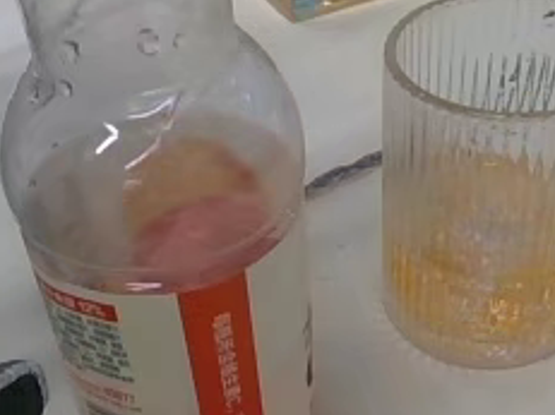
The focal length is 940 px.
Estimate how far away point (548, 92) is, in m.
0.28
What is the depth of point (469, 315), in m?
0.28
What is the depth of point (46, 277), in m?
0.18
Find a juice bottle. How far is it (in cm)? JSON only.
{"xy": [162, 205], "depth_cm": 17.1}
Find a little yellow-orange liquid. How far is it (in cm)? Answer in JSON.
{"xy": [491, 281], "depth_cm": 27.3}
